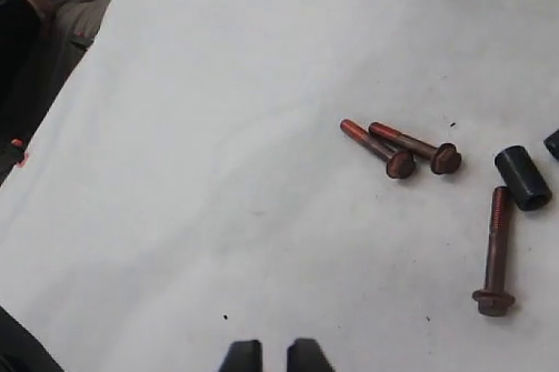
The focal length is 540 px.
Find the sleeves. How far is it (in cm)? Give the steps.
Location: (521, 177)
Opposite edges: (506, 147), (539, 208)
Apparent size = sqrt((539 - 506)^2 + (208 - 147)^2) = 69 px
Real size ≈ 3.8 cm
Distance = focal length * real size / apparent size = 540 * 3.8 / 69 = 29.7 cm
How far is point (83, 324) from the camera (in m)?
0.490
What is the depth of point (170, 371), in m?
0.410
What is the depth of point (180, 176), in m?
0.497
